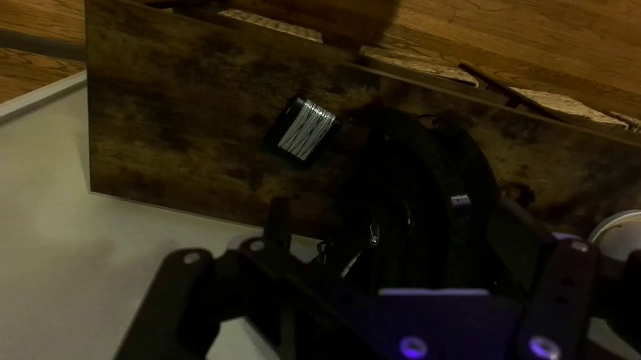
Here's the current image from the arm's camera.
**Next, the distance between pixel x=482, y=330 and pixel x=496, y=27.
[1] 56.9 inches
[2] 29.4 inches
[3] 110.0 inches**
1

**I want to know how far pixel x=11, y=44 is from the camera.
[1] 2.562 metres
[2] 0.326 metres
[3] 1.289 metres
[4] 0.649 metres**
3

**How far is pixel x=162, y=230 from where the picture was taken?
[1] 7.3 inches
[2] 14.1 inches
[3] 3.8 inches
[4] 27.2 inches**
4

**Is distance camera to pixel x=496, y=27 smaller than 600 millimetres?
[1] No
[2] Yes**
1

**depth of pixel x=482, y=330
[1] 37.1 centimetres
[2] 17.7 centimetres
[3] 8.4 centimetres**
3

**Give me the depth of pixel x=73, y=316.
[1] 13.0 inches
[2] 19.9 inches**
2

